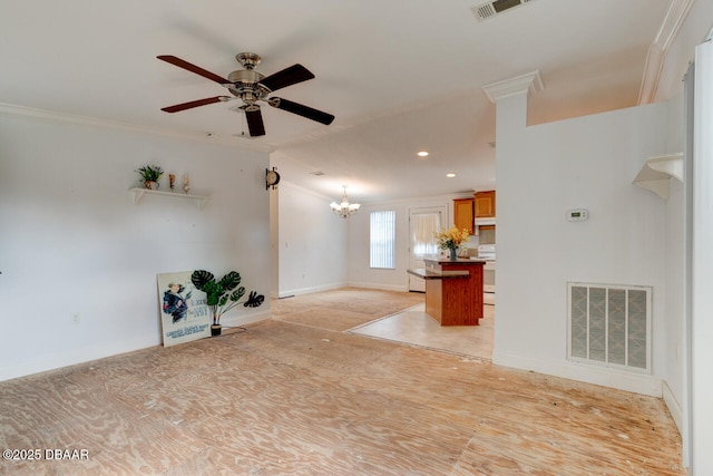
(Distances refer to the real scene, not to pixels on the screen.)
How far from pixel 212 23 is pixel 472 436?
3.20 metres

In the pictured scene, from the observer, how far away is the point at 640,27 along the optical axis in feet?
7.46

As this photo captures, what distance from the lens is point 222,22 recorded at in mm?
2166

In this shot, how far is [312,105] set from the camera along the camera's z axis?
354 cm

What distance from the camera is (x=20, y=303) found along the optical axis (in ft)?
10.1

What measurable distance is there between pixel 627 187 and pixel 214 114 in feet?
13.5

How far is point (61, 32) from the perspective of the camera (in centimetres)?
218

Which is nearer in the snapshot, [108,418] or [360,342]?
[108,418]

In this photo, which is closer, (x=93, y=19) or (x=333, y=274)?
(x=93, y=19)

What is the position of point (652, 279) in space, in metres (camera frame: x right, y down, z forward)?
(2.33, 0.32, 2.52)

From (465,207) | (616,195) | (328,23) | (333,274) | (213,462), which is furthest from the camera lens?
(333,274)

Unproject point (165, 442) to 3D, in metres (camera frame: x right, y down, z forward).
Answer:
(-1.19, 1.27, 2.00)

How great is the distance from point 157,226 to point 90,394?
78.2 inches

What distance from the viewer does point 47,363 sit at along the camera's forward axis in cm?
318

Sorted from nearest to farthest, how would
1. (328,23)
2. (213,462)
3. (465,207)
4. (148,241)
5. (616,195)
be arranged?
(213,462)
(328,23)
(616,195)
(148,241)
(465,207)

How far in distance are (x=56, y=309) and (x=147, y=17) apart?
3.00m

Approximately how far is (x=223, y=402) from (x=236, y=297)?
7.26ft

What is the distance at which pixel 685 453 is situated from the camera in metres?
1.55

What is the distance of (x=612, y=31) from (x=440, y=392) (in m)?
3.01

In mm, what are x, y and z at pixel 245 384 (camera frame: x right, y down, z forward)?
(-973, 1281, 2811)

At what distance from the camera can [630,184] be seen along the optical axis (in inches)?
103

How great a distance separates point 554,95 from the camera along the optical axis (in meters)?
3.39

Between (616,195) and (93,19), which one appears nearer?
(93,19)
